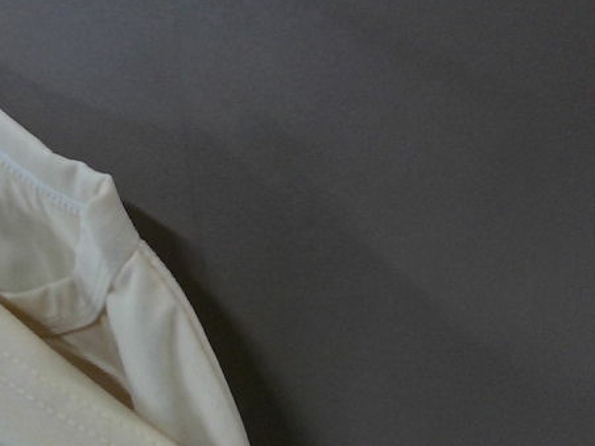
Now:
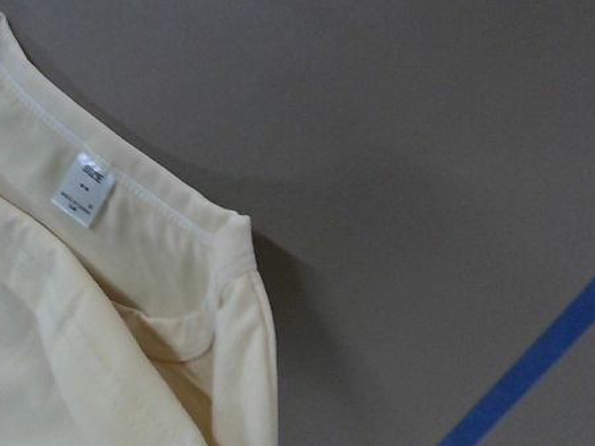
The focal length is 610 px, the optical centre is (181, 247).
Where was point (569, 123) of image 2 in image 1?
out of view
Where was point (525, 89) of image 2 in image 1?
out of view
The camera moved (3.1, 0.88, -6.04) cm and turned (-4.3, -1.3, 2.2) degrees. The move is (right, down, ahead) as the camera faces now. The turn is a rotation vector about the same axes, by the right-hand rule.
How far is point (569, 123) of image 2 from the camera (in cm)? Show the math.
Same point in image 1: out of view, so can't triangulate
Estimated depth ≈ 21.0 cm
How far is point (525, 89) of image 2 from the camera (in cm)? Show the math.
Same point in image 1: out of view, so can't triangulate
Estimated depth ≈ 21.2 cm
